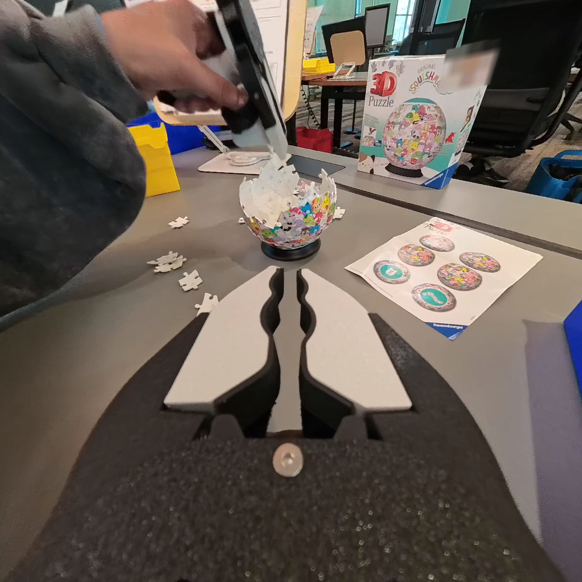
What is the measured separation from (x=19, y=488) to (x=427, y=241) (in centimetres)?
48.5

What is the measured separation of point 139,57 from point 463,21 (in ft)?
11.22

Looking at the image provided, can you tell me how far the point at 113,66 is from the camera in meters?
0.22

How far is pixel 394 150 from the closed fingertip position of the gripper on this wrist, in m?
0.50

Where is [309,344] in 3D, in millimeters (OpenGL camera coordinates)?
(6, -18, -81)

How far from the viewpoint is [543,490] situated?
15.6 cm

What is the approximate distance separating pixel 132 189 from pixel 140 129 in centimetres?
48.0

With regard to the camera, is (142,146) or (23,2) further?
(142,146)

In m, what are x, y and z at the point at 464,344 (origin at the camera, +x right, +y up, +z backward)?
(0.166, -0.051, -0.235)

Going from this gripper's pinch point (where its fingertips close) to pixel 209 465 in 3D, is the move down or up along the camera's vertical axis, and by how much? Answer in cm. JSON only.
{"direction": "down", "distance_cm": 4.5}

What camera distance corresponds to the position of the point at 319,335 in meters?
0.08

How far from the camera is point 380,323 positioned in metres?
0.09

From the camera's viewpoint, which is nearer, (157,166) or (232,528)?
(232,528)

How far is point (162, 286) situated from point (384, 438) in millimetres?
333

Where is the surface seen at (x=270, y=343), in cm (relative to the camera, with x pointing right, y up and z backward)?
(-0.7, -1.7, -8.0)

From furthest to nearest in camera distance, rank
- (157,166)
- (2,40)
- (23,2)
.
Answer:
(157,166) > (23,2) > (2,40)

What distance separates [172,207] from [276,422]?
0.47 meters

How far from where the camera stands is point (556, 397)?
195 mm

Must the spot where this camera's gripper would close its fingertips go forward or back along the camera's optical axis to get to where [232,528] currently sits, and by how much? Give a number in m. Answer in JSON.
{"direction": "back", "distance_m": 0.102}

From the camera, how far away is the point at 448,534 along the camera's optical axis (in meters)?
0.04

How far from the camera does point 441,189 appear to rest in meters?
0.48

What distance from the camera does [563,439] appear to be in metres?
0.17

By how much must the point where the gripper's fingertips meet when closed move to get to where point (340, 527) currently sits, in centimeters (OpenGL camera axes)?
(0.9, -5.0, 10.2)

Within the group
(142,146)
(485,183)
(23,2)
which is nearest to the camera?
(23,2)

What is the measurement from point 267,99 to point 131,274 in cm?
28.5

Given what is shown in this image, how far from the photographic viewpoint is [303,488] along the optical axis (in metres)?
0.04

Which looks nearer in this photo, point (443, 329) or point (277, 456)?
point (277, 456)
